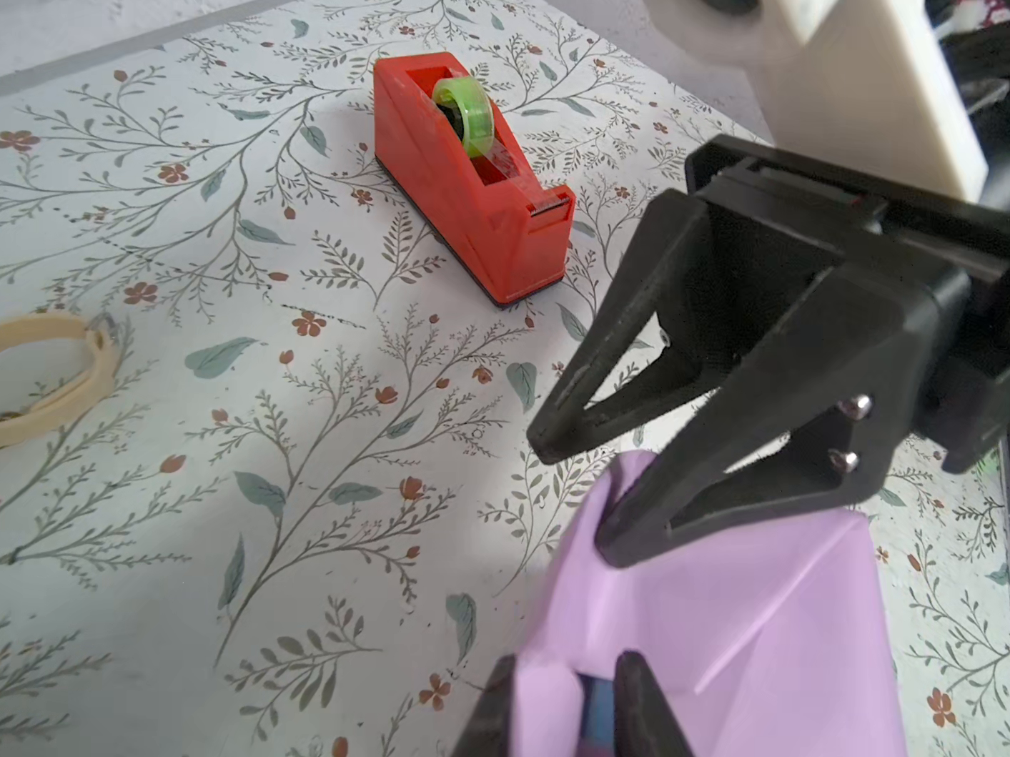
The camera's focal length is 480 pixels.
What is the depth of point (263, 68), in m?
0.365
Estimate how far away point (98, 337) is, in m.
0.221
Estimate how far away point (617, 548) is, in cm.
11.5
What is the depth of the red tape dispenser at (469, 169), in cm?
31.1
